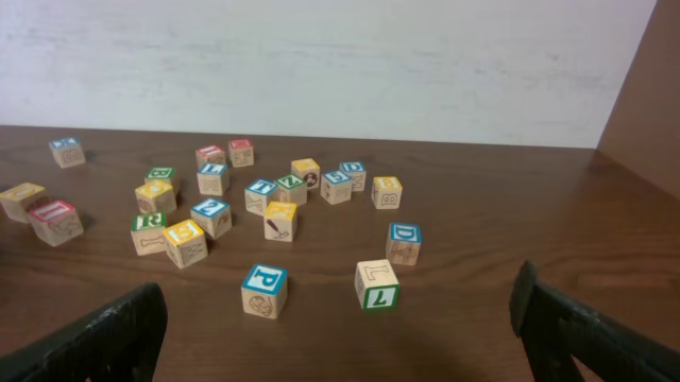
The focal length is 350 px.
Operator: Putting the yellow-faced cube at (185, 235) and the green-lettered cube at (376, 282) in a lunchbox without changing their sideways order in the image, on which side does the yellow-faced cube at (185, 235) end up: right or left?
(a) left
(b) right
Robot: a
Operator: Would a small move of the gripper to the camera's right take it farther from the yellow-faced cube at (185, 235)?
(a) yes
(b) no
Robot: a
